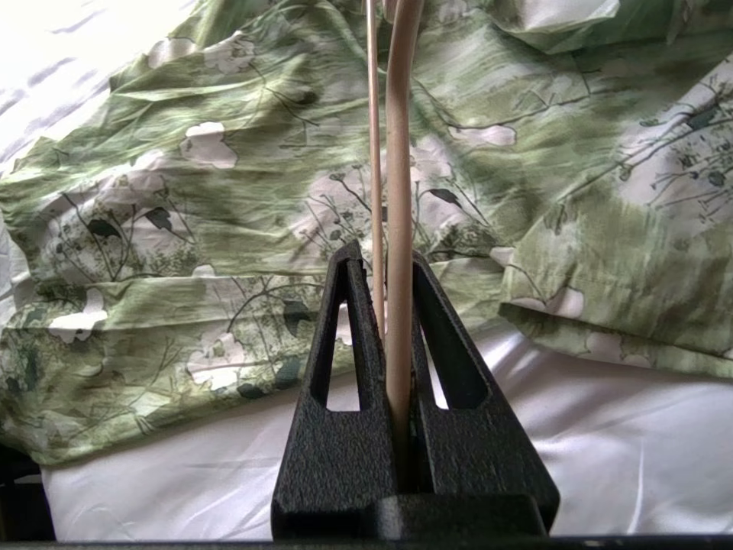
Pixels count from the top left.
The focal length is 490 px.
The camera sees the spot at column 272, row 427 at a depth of 12.5 in.
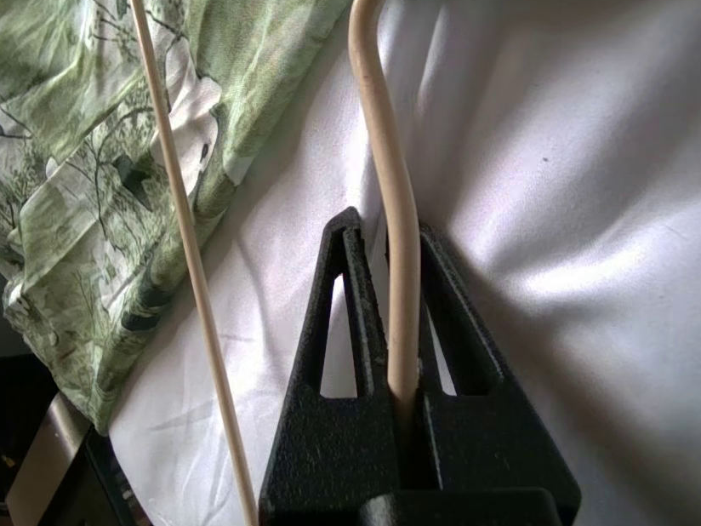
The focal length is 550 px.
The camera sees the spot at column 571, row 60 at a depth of 3.3 in.
